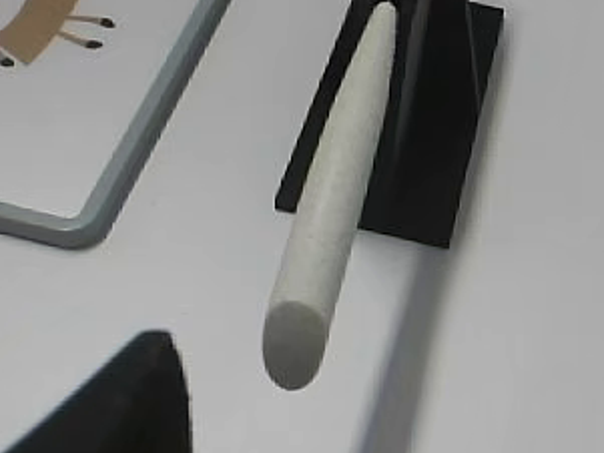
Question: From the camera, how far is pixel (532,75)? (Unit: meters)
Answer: It's about 0.480 meters away.

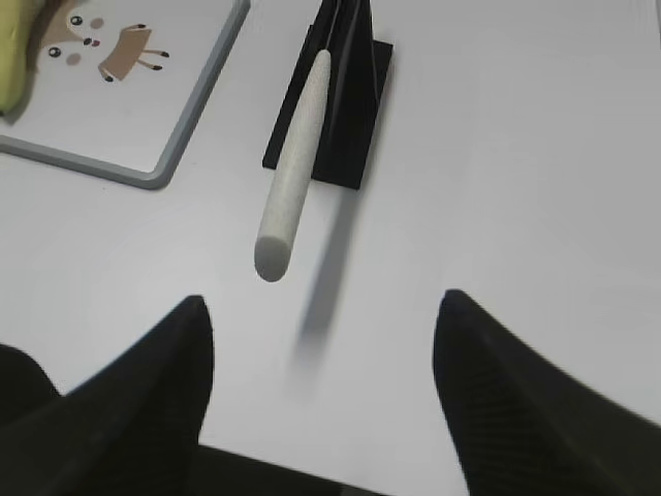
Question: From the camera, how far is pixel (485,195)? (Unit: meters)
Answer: It's about 0.400 meters away.

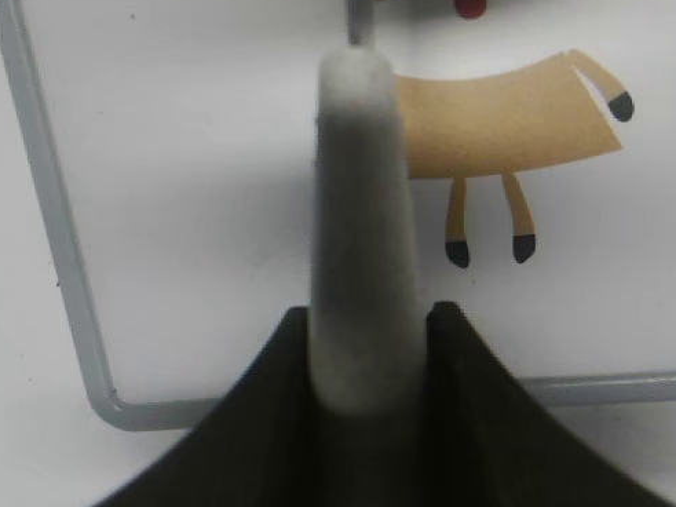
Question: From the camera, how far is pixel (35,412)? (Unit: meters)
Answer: It's about 0.210 meters away.

